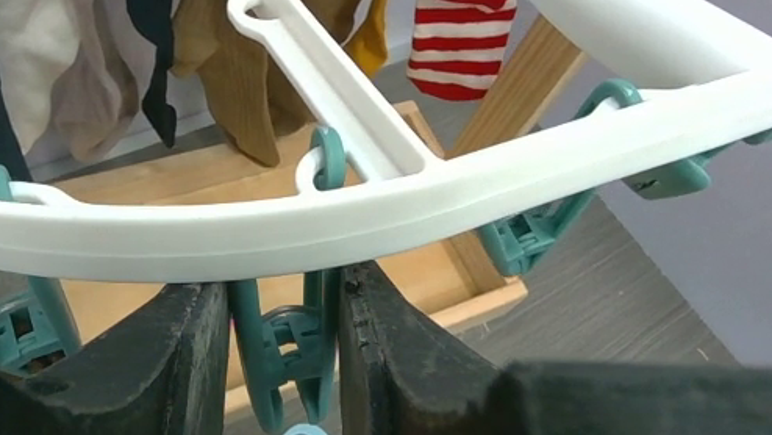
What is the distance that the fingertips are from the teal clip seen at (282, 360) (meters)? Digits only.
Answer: 0.025
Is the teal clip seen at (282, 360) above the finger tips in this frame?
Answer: no
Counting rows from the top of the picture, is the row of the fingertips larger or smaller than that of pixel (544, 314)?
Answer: smaller
